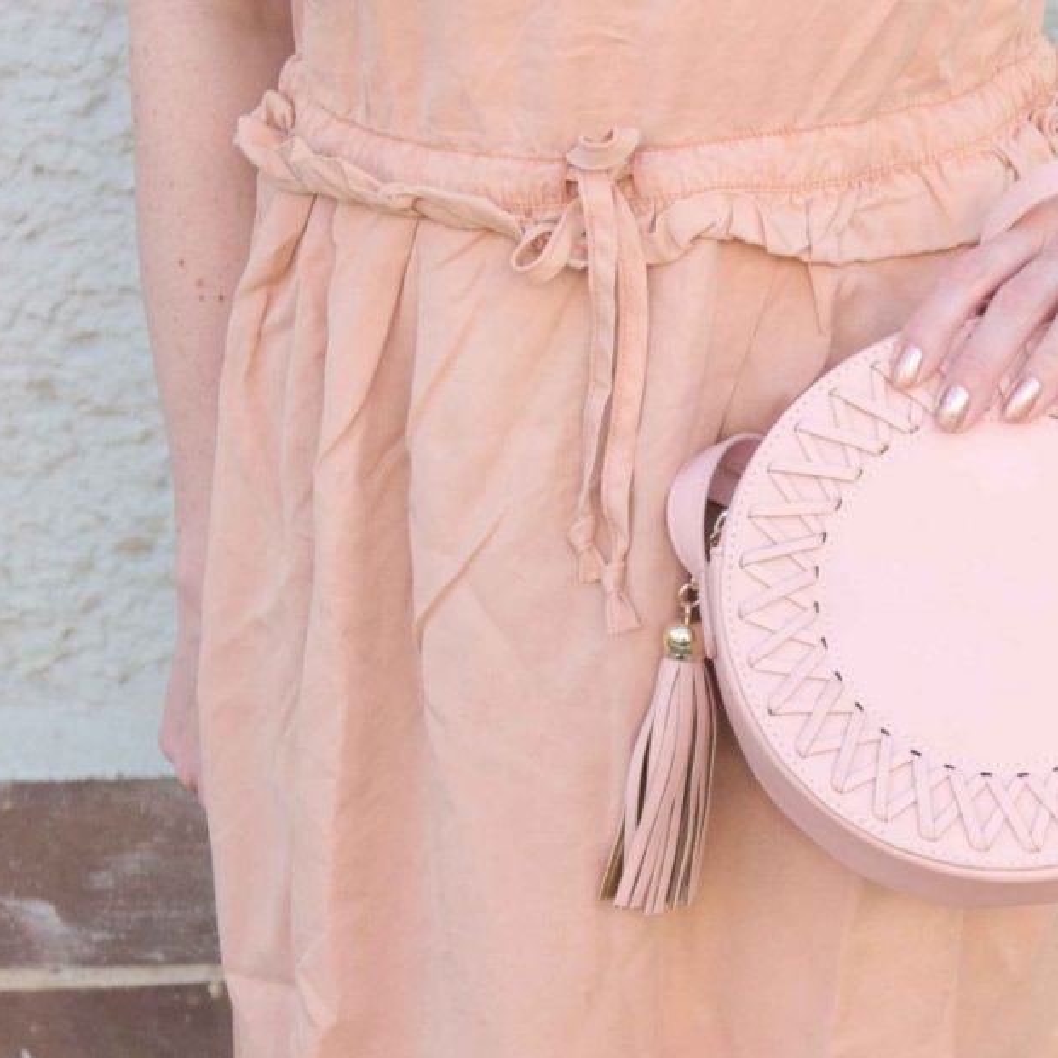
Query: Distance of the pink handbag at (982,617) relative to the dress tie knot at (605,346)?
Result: 15.6 cm.
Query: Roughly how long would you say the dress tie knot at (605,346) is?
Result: 16.8 cm.
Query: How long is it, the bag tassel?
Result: 11.5 cm.
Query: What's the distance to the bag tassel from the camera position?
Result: 98.8 cm.
